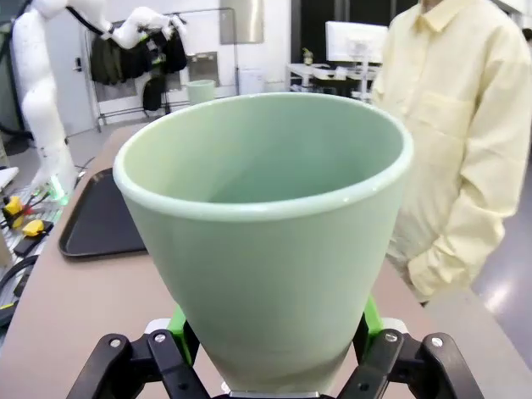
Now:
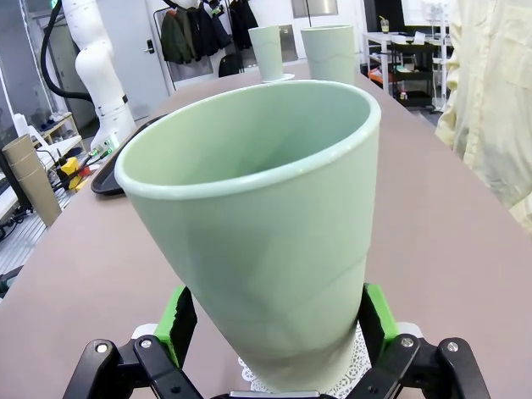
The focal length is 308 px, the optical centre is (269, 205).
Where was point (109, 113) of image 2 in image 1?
[51, 154]
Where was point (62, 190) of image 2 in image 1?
[7, 228]
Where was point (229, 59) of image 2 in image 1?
[153, 83]
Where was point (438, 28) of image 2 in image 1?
[360, 63]
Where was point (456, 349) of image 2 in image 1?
on the gripper
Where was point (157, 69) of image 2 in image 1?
[83, 88]
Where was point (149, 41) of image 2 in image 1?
[78, 59]
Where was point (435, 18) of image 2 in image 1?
[359, 53]
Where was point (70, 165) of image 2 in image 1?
[14, 205]
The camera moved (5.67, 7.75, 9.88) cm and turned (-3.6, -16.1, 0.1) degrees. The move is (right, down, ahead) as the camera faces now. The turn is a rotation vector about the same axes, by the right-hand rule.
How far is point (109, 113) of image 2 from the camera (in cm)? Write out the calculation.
Same point in image 1: (51, 154)
Lens distortion: too large to triangulate
Depth ≈ 85.6 cm
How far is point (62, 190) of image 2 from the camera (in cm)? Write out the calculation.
Same point in image 1: (7, 228)
Lens distortion: too large to triangulate
Depth ≈ 85.7 cm
